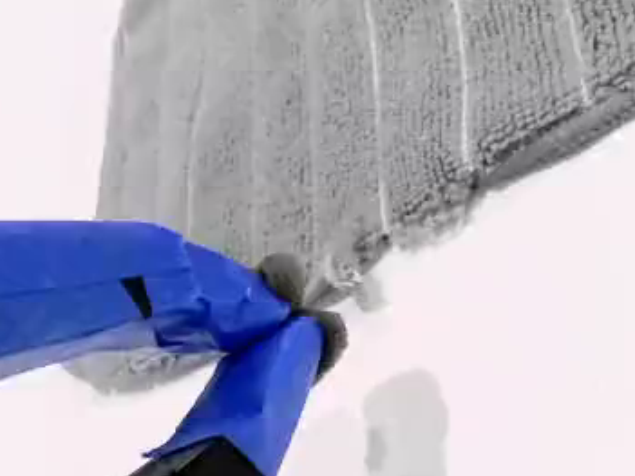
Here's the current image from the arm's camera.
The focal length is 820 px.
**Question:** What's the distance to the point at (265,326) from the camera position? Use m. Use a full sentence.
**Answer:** The distance between the lens and the point at (265,326) is 0.12m.

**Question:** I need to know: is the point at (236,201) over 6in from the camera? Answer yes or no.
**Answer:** Yes

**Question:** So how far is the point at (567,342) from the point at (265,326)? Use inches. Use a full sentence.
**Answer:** A straight line from the point at (567,342) to the point at (265,326) would be 2in long.

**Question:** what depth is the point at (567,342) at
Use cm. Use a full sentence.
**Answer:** From the lens, the point at (567,342) is about 12cm away.

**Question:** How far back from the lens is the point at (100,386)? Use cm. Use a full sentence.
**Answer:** Along the camera's viewing axis, the point at (100,386) is 24cm out.

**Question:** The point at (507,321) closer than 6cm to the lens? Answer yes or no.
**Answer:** No

